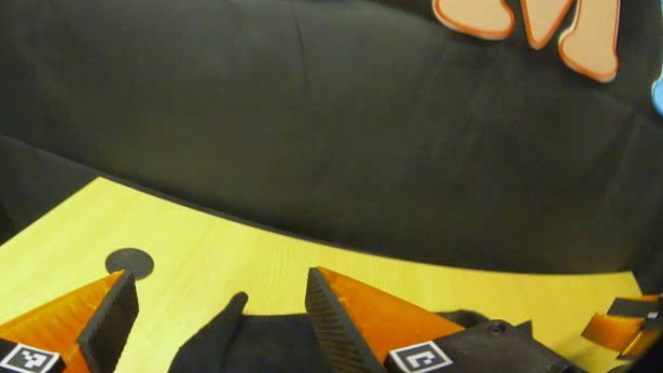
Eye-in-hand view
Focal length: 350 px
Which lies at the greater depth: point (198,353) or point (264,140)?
point (264,140)
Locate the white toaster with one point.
no white toaster in view
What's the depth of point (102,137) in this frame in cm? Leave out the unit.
38
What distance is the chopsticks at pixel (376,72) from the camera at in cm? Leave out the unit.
no chopsticks in view
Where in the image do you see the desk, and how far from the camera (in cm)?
(225,260), 36 cm
